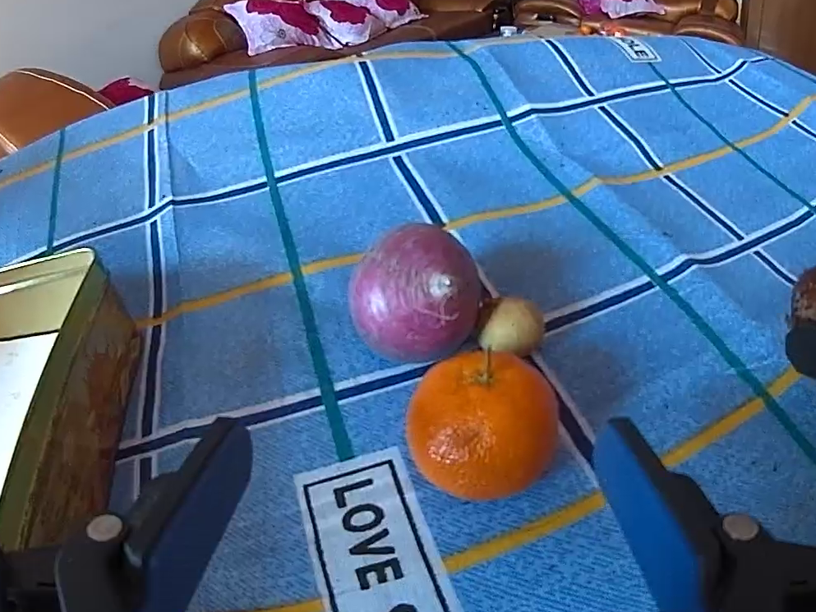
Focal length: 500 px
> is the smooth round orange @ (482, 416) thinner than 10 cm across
yes
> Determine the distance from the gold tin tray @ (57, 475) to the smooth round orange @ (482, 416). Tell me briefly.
About 13.7 cm.
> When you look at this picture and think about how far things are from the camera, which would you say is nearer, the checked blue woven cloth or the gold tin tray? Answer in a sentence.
The gold tin tray is nearer.
